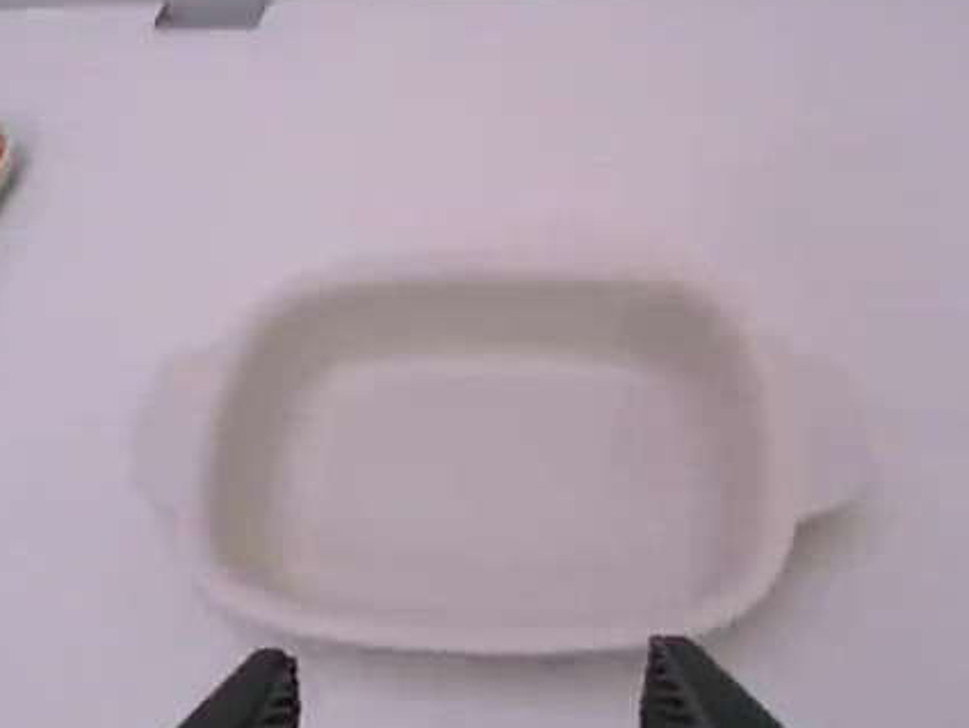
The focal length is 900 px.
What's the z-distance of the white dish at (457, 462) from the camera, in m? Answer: 0.333 meters
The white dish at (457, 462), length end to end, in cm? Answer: 21.6 centimeters
